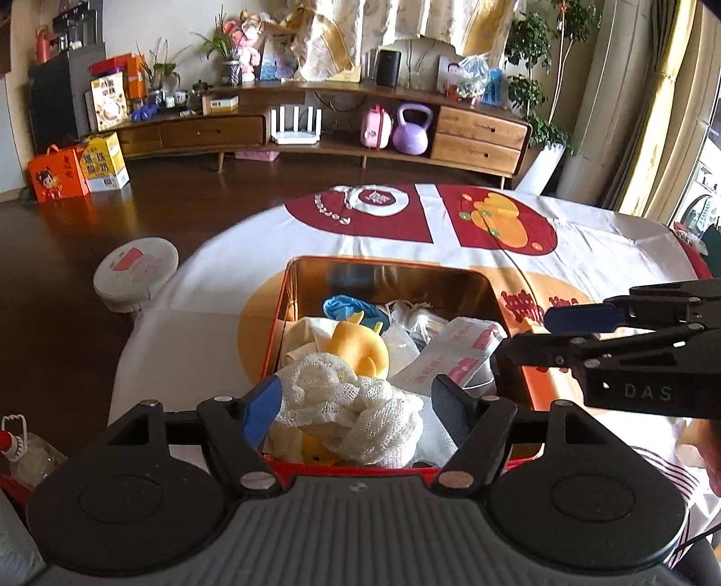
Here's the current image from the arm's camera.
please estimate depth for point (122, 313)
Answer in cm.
Roughly 93.8 cm from the viewpoint.

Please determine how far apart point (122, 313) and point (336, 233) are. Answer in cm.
Around 92.4 cm, point to point.

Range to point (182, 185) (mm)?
Roughly 1521 mm.

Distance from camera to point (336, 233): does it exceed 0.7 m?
No

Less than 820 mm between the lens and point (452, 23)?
No

